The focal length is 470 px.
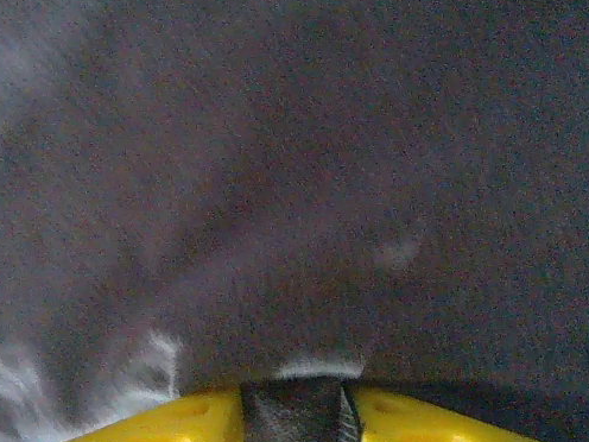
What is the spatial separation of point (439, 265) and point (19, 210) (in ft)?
0.276

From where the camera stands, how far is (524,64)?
6.4 cm

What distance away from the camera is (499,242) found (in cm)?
7.3

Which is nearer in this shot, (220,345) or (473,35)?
(473,35)

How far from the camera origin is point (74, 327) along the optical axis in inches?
4.09

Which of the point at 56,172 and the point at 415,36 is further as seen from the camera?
the point at 56,172

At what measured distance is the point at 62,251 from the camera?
0.317 feet

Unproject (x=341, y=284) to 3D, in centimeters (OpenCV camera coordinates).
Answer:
(0.8, 1.1, 8.3)

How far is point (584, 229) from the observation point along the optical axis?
0.228 ft

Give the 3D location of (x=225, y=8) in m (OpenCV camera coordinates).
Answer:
(-0.011, -0.032, 0.071)

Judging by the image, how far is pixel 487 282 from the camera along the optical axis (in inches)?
3.00

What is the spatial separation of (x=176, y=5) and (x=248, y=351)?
64mm

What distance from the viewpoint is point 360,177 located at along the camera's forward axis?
2.96 inches

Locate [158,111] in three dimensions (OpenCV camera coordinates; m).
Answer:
(-0.023, -0.019, 0.080)

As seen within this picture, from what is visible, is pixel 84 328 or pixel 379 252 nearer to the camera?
pixel 379 252

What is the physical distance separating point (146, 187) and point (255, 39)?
34mm

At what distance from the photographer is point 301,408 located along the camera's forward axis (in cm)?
9.0

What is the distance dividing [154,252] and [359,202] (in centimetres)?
4.1

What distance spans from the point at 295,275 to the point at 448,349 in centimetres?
3.0

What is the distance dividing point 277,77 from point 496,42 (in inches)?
1.24

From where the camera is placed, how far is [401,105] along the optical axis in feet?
0.229
